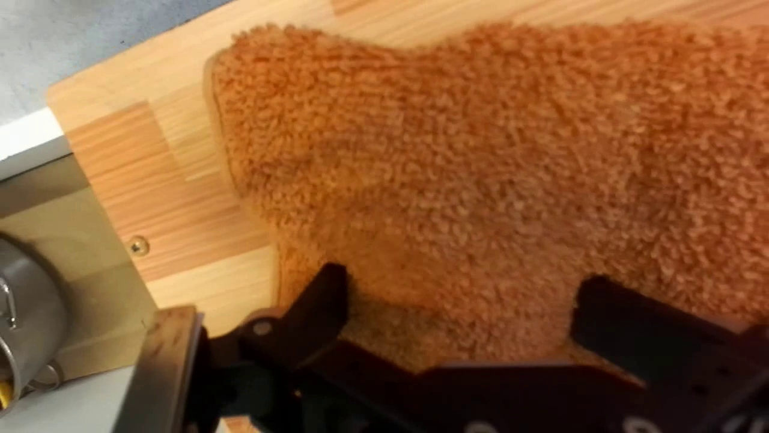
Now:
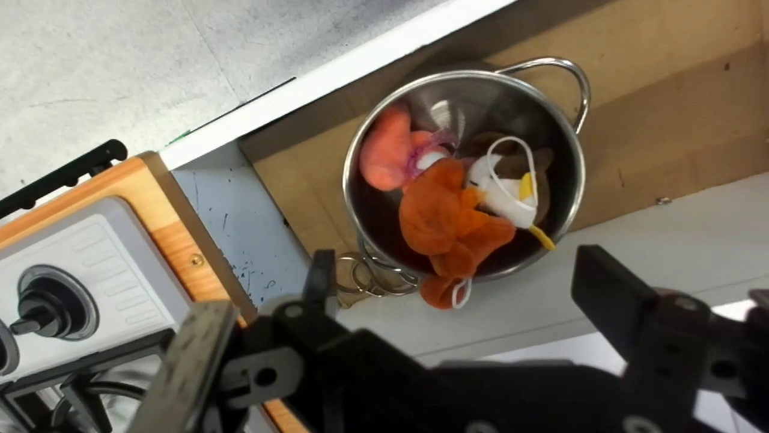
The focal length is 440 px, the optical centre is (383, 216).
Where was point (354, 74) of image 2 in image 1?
out of view
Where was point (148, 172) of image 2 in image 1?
out of view
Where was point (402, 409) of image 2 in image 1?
on the gripper
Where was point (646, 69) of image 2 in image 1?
hidden
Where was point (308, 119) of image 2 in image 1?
out of view
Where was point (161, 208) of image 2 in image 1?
out of view
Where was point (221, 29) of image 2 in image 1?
[30, 83]
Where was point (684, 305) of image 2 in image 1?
on the gripper
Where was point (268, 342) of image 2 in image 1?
on the gripper
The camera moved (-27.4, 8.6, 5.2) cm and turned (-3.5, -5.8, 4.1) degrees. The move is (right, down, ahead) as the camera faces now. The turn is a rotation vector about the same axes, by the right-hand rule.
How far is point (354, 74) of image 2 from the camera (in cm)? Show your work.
In image 1: out of view, so can't triangulate
Depth ~ 19.7 cm
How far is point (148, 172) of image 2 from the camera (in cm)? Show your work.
In image 1: out of view, so can't triangulate
Depth ~ 22.3 cm
